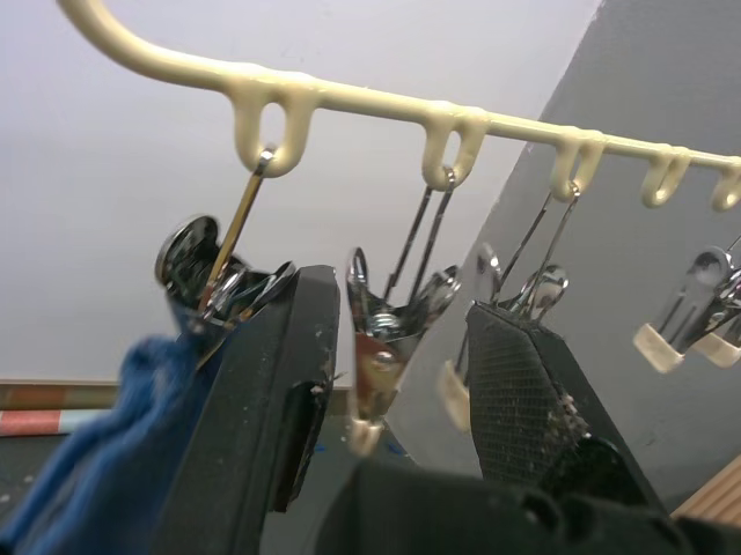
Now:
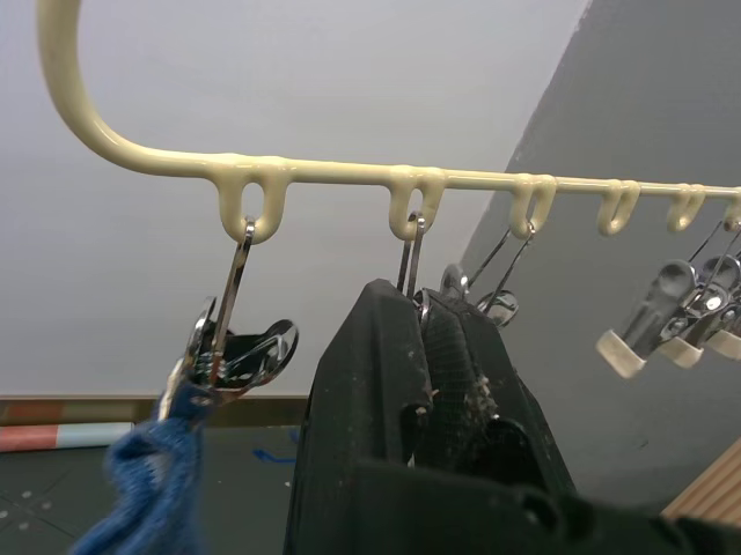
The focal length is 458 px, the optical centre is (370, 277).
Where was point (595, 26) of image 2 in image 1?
out of view
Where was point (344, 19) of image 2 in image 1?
out of view
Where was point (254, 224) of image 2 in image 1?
moved
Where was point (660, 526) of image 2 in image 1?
on the gripper
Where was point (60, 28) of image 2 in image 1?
out of view
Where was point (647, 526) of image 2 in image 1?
on the gripper
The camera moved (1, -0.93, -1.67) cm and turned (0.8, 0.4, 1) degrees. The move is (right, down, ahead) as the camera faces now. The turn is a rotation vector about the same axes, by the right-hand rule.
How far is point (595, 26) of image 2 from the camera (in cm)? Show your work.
In image 1: out of view, so can't triangulate
Estimated depth ≈ 78.2 cm
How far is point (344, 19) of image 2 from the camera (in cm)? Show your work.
In image 1: out of view, so can't triangulate
Estimated depth ≈ 71.5 cm
